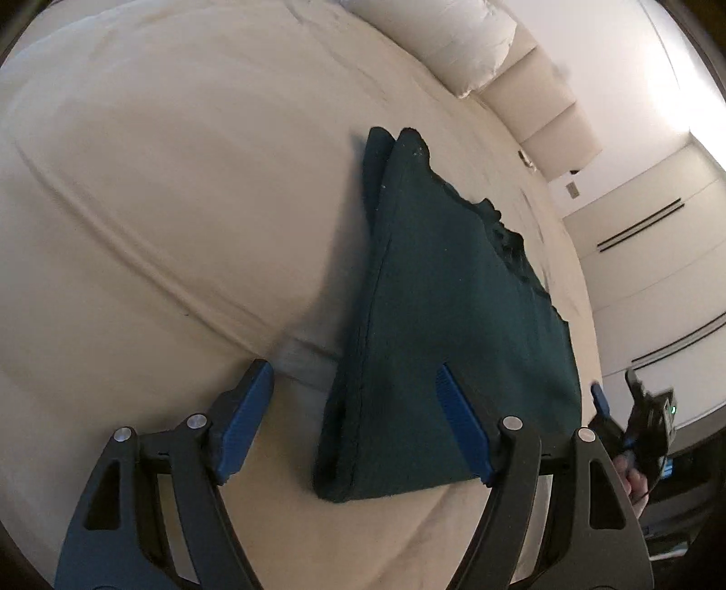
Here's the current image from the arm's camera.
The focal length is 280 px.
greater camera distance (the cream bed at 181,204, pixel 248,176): Pixel 248,176.
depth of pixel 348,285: 5.6 inches.
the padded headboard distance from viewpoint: 54.9 inches.
